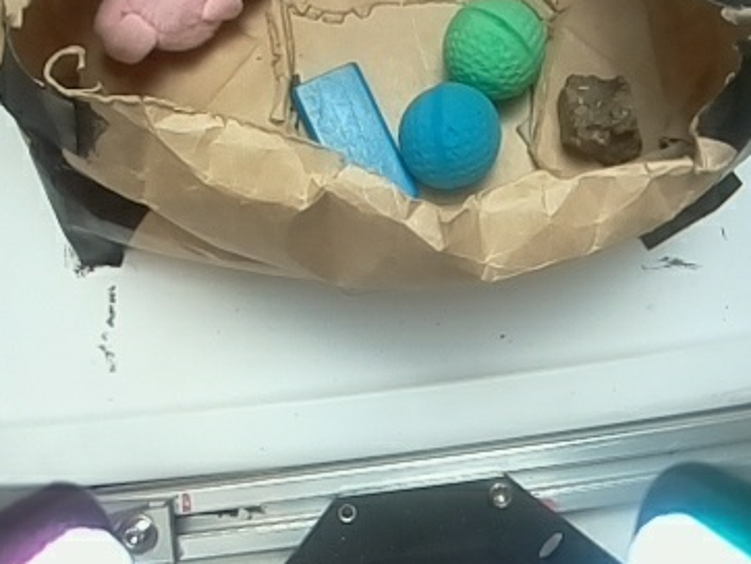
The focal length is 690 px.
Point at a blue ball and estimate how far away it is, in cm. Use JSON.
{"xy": [453, 139], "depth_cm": 26.8}
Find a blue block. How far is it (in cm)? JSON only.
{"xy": [353, 127], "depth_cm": 28.2}
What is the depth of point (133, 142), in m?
0.19
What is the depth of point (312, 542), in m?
0.28
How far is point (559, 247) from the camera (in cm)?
20.4
